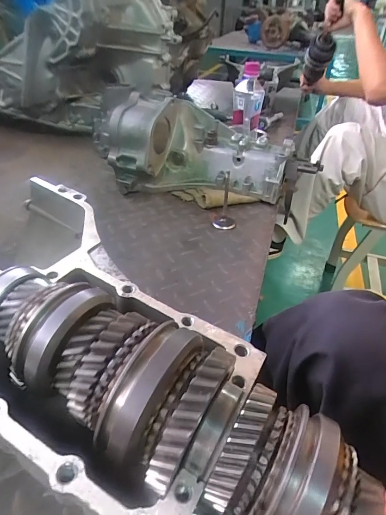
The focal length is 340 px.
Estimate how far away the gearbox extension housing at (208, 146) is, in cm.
64.4
